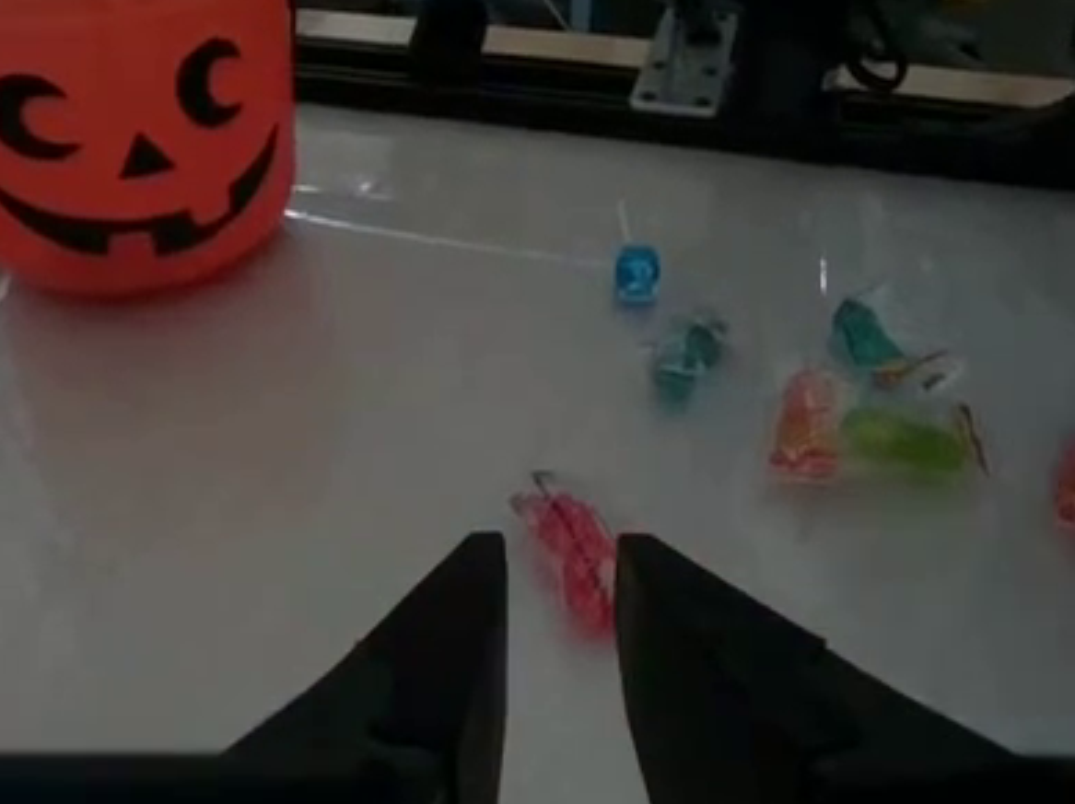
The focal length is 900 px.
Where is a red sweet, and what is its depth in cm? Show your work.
Pixel: (565, 542)
Endpoints: (551, 566), (610, 535)
Apparent size = √((610 − 551)² + (566 − 535)²) = 67 px
Actual size ≈ 2.1 cm
Depth = focal length × actual size / apparent size = 900 × 2.1 / 67 = 28.2 cm
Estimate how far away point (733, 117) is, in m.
0.500
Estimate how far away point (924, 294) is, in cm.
39.6
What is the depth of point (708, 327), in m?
0.370
